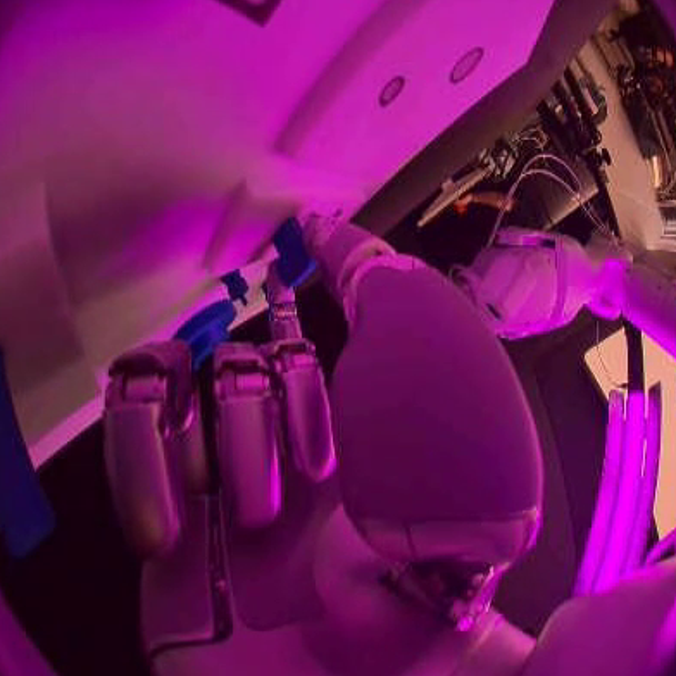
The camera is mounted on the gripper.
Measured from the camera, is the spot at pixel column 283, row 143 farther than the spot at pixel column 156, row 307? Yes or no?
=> No
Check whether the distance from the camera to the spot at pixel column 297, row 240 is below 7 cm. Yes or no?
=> No
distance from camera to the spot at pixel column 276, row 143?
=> Approx. 7.1 cm
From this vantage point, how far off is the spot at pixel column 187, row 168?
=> Approx. 5.3 cm
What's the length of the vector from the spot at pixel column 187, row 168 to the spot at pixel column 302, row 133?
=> Approx. 4.0 cm
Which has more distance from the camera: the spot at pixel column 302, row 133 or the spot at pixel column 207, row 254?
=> The spot at pixel column 207, row 254
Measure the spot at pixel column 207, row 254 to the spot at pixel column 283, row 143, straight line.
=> Approx. 5.7 cm
